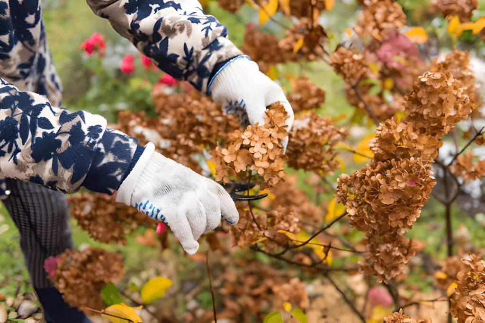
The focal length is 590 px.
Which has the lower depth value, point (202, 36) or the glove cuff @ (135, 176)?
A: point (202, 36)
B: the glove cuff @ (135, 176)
B
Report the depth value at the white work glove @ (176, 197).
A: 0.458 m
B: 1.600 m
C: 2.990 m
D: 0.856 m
D
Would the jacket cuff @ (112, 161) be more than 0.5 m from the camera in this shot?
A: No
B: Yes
B
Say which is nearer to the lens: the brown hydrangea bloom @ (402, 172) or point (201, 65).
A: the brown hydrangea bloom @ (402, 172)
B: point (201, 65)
A
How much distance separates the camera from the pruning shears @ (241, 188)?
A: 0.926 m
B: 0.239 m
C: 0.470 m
A
